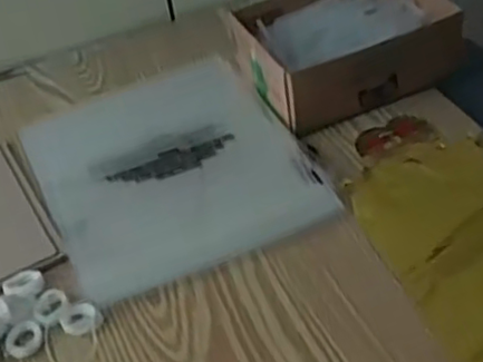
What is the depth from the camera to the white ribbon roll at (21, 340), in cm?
50.6
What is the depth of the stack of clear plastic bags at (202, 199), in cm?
62.6
